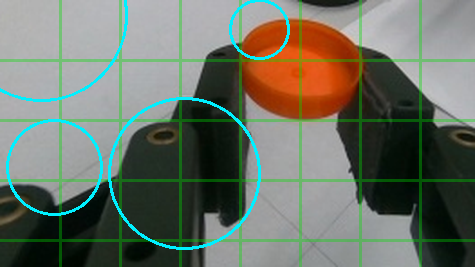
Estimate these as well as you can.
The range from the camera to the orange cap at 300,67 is 109 mm.
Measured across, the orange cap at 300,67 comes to 32 mm.
